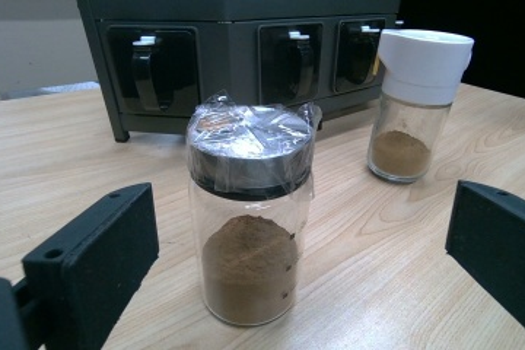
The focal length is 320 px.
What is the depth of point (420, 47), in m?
0.251
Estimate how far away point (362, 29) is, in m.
0.377
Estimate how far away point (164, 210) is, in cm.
27.1
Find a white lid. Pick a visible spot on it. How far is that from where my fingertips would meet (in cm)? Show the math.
Where the fingertips would meet: pixel (295, 196), depth ≈ 11.4 cm
White lid: pixel (423, 54), depth ≈ 25.3 cm
Ahead = object depth - fingertip depth = 25.3 - 11.4 = 13.9 cm
Right of the fingertips ≈ 11.5 cm
Down from the fingertips ≈ -10.5 cm
Distance = √(ahead² + right² + down²) = √(13.9² + 11.5² + (-10.5)²) = 20.9 cm
